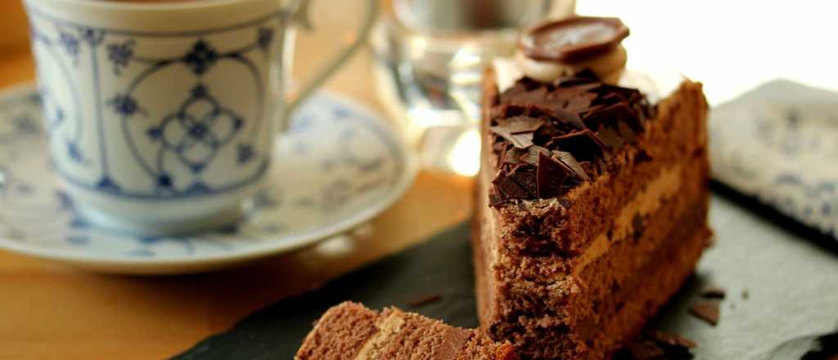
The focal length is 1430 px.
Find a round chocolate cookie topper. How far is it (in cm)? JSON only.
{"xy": [573, 38], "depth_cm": 46.1}
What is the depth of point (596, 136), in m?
0.416
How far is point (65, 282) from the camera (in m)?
0.462
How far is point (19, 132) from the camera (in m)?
0.521
